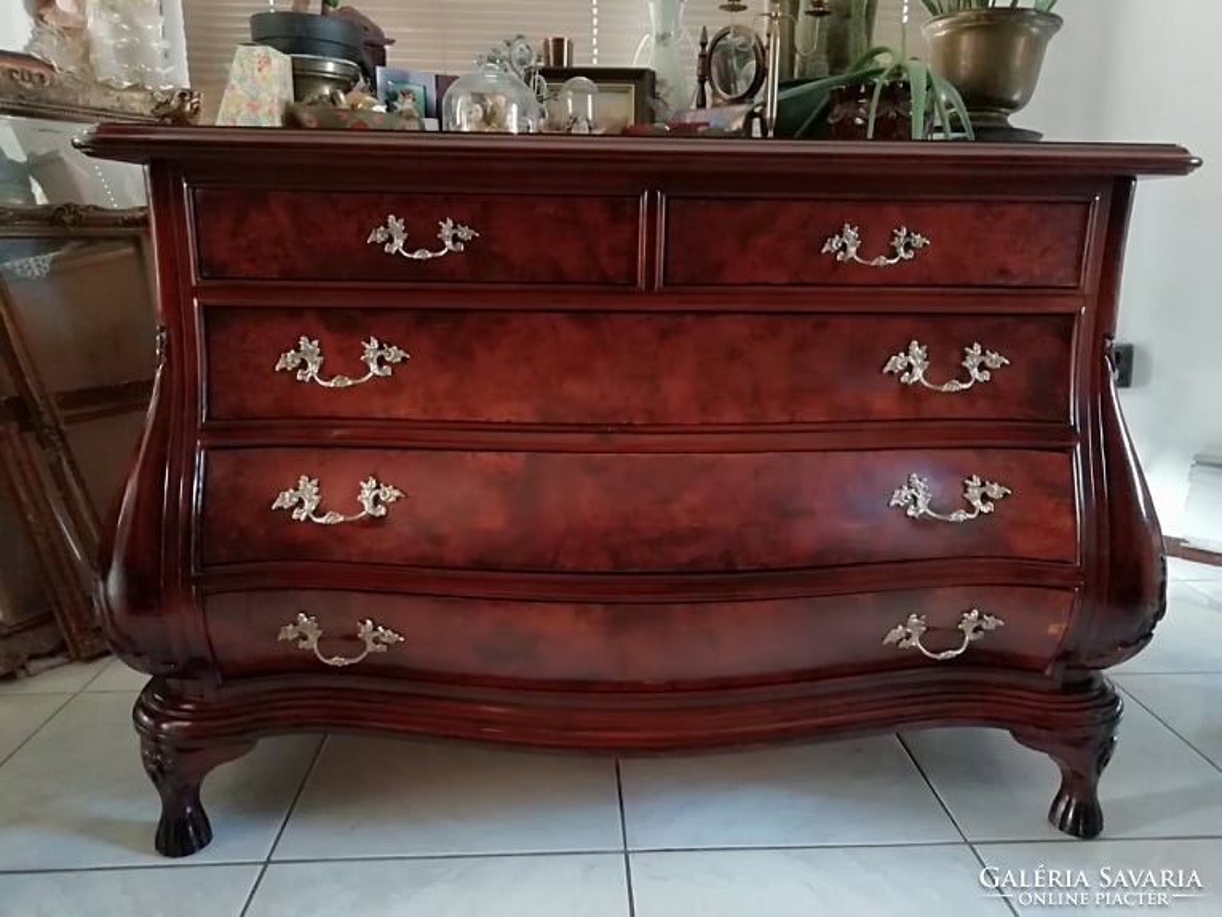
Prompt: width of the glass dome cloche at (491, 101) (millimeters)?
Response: My estimate is 125 mm.

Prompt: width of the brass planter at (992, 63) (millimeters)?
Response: My estimate is 174 mm.

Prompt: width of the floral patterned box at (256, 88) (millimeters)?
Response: My estimate is 110 mm.

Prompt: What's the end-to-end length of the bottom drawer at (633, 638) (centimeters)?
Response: Estimated 104.7 cm.

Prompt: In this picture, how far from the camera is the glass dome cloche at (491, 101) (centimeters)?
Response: Around 172.1 cm.

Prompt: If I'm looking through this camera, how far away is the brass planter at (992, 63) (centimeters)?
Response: Its depth is about 174.4 cm.

